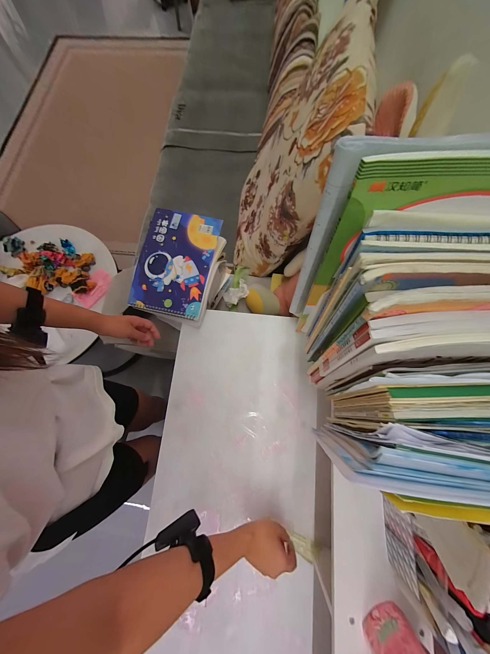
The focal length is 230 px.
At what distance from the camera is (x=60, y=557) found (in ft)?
1.481

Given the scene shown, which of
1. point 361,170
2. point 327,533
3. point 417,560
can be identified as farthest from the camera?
point 327,533

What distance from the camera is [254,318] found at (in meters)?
0.603

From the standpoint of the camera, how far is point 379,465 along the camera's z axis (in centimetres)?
23.8

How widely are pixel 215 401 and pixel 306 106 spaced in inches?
27.54

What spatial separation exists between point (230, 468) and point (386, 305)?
49.3cm

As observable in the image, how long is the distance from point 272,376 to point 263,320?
146mm

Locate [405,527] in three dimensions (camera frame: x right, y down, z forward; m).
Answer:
(0.221, 0.276, 0.311)

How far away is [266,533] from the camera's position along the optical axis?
0.404 m

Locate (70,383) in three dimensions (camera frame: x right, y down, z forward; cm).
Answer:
(-32.6, 10.5, 42.3)

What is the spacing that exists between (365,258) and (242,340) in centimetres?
42.0

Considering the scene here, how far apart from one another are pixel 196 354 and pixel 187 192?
0.889 meters

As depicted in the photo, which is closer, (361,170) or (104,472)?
(361,170)

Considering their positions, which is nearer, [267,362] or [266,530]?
[266,530]

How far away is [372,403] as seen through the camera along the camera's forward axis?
268 mm

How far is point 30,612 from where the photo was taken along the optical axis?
20.7cm

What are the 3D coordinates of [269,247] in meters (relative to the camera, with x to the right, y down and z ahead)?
(0.070, -0.229, 0.650)

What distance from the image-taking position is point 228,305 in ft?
2.391

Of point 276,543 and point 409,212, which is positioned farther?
point 276,543

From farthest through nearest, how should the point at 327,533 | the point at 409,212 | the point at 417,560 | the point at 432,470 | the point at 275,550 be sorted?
1. the point at 327,533
2. the point at 275,550
3. the point at 417,560
4. the point at 432,470
5. the point at 409,212

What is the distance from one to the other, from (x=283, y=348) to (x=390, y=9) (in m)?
1.018

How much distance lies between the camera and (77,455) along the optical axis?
353 mm

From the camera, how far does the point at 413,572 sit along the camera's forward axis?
290mm
